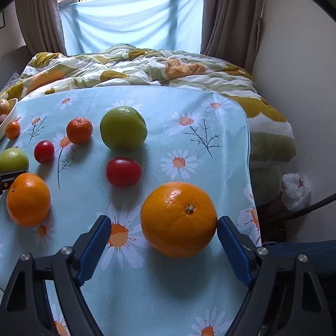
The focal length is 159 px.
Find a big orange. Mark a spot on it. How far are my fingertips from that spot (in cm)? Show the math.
Where the fingertips would meet: at (164, 220), depth ≈ 12.9 cm
Big orange: at (178, 218), depth ≈ 9.7 cm
Forward = object depth − fingertip depth = 9.7 − 12.9 = -3.2 cm
Right of the fingertips ≈ 0.9 cm
Down from the fingertips ≈ -1.0 cm
Distance = √(forward² + right² + down²) = √((-3.2)² + 0.9² + (-1.0)²) = 3.5 cm
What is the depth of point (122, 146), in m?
0.161
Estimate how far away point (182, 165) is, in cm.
17.6
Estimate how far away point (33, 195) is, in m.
0.112
